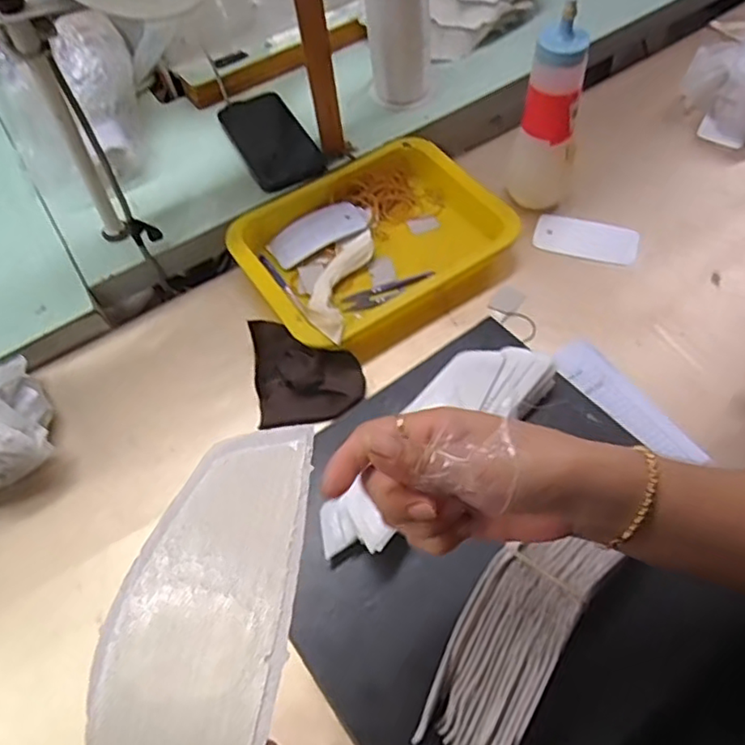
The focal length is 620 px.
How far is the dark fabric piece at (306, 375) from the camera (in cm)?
57.4
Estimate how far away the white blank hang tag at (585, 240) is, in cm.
65.4
